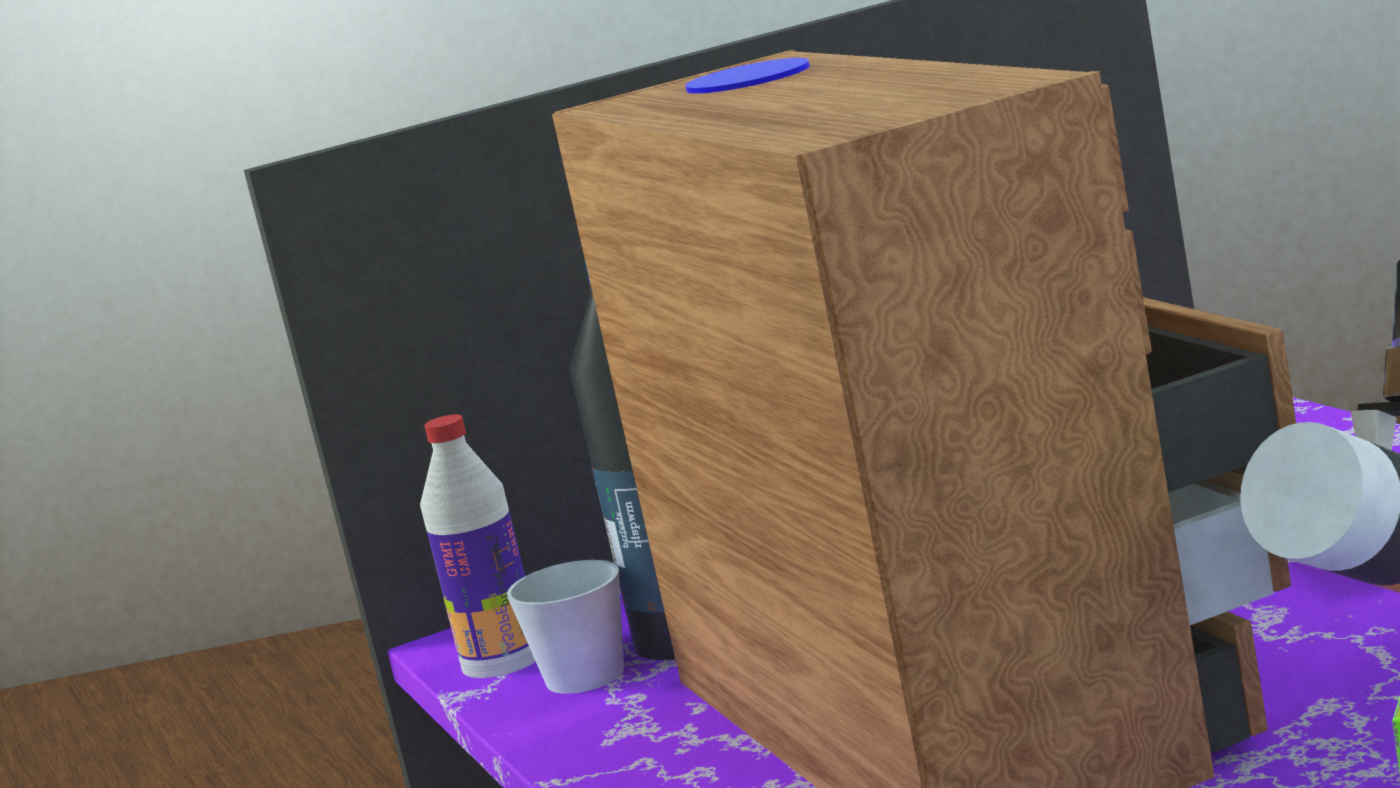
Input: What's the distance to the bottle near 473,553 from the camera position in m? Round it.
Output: Roughly 1.8 m from the viewpoint.
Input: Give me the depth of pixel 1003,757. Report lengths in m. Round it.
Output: Roughly 1.3 m.
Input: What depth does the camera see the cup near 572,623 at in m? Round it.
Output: I'd estimate 1.7 m.
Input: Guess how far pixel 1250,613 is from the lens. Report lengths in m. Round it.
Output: It's about 1.6 m away.
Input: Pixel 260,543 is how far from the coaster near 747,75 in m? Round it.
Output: Around 3.4 m, point to point.
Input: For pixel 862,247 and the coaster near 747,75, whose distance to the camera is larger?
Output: The coaster near 747,75, by depth.
